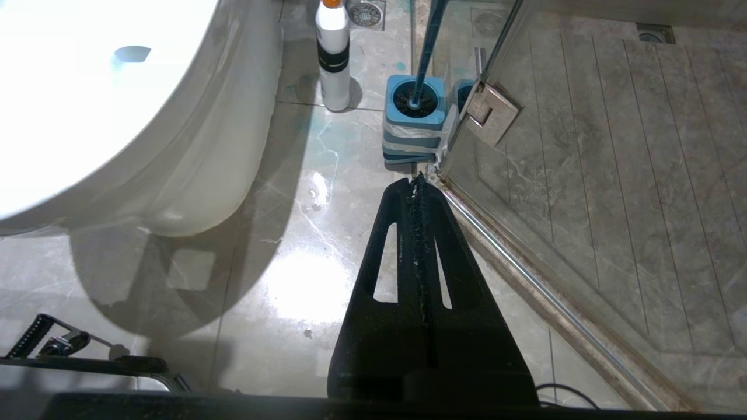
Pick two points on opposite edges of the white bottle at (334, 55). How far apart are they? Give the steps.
True size ≈ 5.4 cm
Edge pixels: (318, 55), (348, 55)
Apparent size = 348 − 318 = 30 px
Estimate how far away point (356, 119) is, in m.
0.814
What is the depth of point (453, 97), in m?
0.594
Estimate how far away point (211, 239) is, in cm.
71.7
